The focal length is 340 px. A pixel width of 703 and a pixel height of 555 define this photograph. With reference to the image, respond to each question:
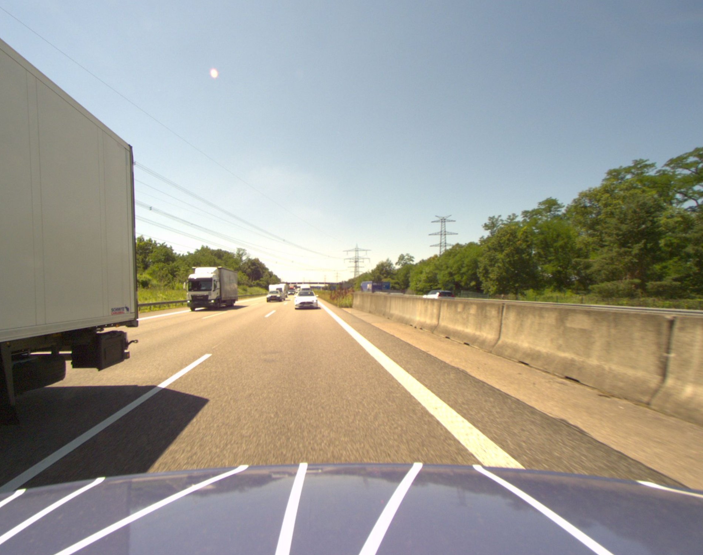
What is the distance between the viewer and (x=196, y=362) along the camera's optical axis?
294 inches

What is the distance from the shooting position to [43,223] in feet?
11.0

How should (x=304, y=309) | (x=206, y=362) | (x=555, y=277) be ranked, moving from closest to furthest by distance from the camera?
(x=206, y=362) → (x=304, y=309) → (x=555, y=277)

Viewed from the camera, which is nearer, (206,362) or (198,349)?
(206,362)

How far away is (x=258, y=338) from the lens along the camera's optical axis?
1136 cm

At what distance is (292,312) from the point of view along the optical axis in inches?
936

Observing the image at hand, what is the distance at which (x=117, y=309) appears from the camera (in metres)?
4.70

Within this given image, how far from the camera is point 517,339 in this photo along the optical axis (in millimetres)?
7498

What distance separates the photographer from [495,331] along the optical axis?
834 cm

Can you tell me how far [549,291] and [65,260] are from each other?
252ft

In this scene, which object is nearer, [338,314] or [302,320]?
[302,320]

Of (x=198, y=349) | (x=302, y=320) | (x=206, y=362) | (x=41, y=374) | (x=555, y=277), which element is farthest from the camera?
(x=555, y=277)

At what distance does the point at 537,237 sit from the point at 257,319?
69.1 metres

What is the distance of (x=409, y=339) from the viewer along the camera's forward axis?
35.5 ft

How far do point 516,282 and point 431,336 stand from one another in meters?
53.3

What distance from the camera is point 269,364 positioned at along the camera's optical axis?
23.9ft

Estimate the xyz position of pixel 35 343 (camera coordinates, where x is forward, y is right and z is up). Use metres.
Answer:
(3.13, -3.38, -0.70)

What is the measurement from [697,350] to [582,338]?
1567mm

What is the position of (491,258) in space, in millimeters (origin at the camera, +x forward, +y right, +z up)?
(62511, 23211, 2938)

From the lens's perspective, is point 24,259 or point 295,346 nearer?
point 24,259

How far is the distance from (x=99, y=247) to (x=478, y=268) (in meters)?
74.2

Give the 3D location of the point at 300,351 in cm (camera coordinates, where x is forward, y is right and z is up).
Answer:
(893, -143, -200)

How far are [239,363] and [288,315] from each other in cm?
1368
